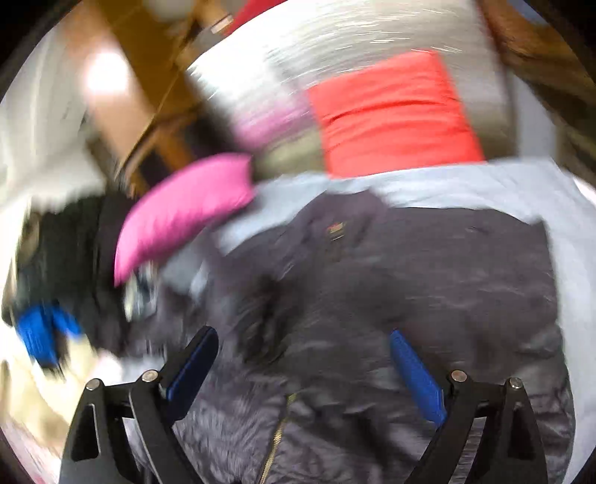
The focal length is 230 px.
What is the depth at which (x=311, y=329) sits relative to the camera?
0.711 ft

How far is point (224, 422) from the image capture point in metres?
0.173

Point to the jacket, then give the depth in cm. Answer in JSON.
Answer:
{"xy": [428, 283], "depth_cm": 18.7}

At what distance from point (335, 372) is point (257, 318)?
0.378 feet

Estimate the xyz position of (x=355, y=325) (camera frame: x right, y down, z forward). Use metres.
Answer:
(0.050, 0.057, 0.199)

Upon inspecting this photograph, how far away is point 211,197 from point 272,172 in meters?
0.537

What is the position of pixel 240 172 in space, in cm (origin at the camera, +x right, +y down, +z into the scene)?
(-13.3, -19.8, 45.8)

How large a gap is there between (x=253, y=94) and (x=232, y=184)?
0.491 m

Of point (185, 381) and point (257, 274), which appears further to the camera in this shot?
point (257, 274)

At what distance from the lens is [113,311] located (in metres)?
0.477

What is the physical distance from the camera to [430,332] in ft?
0.526

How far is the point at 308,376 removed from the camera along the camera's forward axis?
180 mm

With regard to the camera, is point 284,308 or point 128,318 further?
point 128,318

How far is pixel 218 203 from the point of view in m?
0.392

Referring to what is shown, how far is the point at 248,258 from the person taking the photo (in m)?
0.367

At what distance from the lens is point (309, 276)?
0.923 ft

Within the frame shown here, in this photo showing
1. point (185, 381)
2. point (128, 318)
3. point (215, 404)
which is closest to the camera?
point (185, 381)

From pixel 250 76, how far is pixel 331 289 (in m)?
0.762

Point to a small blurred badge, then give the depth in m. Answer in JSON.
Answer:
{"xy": [336, 228], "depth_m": 0.325}
